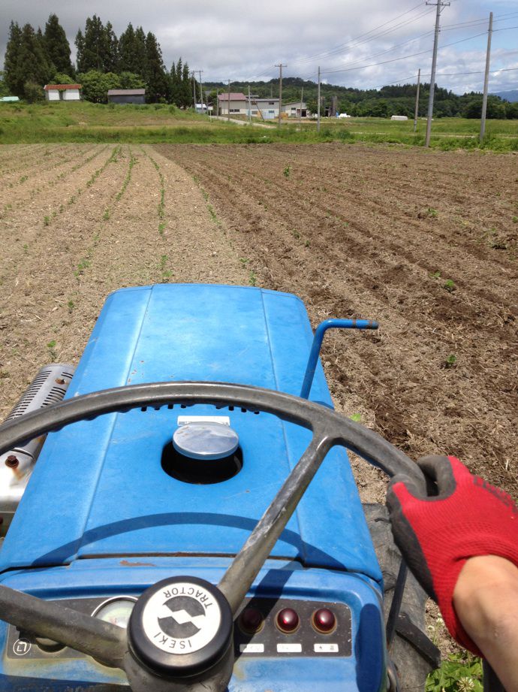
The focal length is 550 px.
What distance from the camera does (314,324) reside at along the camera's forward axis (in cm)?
547

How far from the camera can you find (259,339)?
196cm

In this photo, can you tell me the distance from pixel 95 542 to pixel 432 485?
67 cm

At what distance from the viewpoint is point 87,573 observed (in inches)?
39.5

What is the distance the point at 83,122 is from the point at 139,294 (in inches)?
2221

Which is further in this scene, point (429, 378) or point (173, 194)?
point (173, 194)

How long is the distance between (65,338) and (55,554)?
437cm

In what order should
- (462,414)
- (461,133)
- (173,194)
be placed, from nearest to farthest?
(462,414), (173,194), (461,133)

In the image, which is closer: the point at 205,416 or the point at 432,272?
the point at 205,416

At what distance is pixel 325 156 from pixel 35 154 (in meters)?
14.1

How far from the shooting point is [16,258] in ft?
25.5

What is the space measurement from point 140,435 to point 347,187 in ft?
45.4

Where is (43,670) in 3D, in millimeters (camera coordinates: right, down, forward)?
(-358, 540, 908)

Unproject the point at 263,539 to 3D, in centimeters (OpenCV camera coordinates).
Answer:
(1, 31, 89)

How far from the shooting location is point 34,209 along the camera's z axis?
11586mm

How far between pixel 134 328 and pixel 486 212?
10.4m

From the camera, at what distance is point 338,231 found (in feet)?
30.6

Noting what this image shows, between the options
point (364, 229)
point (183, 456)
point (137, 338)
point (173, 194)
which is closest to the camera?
point (183, 456)

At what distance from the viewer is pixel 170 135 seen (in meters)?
39.8

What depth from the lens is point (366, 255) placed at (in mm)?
7879

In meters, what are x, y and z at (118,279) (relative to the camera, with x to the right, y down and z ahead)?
(-1.79, -0.84, 6.93)

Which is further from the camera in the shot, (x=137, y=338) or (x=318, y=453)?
(x=137, y=338)

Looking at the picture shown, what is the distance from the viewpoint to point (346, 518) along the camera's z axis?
4.19 feet
